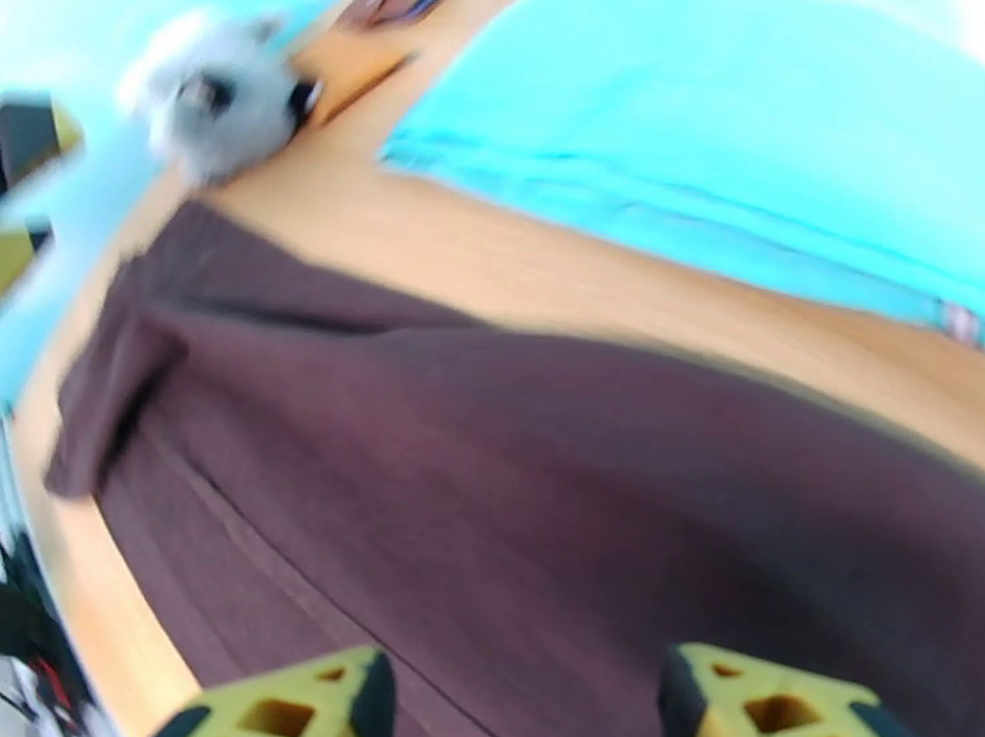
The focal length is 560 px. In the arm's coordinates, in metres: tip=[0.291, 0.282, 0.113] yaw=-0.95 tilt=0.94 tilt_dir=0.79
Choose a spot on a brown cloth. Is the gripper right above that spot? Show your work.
Brown cloth: at (542, 486)
Spot straight below the gripper: (602, 660)
Offset right in the picture ≈ -0.020 m
Offset up in the picture ≈ 0.063 m
Picture right, in the arm's axes = (cos(yaw), sin(yaw)) = (cos(-0.95), sin(-0.95)) = (0.582, -0.813)
Picture up, in the arm's axes = (-sin(yaw), cos(yaw)) = (0.813, 0.582)
Move = offset right * picture right + offset up * picture up = -0.020 * (0.582, -0.813) + 0.063 * (0.813, 0.582) = (0.040, 0.053) m
New position = tip + move = (0.291, 0.282) + (0.040, 0.053) = (0.331, 0.335) m
Length of the move = sqrt(0.040^2 + 0.053^2) = 0.066 m
Lined up (within 0.02 m)? 0.066 >= 0.02, so no
